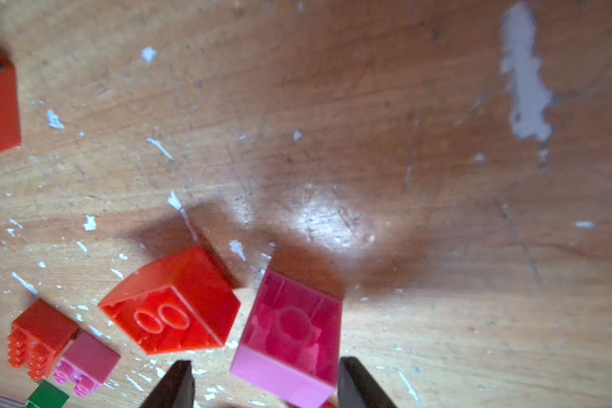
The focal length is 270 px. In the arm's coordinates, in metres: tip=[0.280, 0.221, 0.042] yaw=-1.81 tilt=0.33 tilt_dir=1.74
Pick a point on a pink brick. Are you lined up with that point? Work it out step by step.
Pink brick: pixel (286, 358)
Going straight down, the gripper lands at: (267, 373)
Offset right in the image ~ 0.006 m
Offset up in the image ~ 0.015 m
Image right, in the arm's axes = (cos(yaw), sin(yaw)) = (cos(-1.81), sin(-1.81)) = (-0.237, -0.972)
Image up, in the arm's axes = (-sin(yaw), cos(yaw)) = (0.972, -0.237)
Move = offset right * image right + offset up * image up = 0.006 * (-0.237, -0.972) + 0.015 * (0.972, -0.237) = (0.013, -0.009) m
Goal = tip + move = (0.280, 0.221) + (0.013, -0.009) = (0.293, 0.212) m
Length of the move = sqrt(0.013**2 + (-0.009)**2) = 0.016 m
Lined up (within 0.02 m)? 0.016 < 0.02, so yes
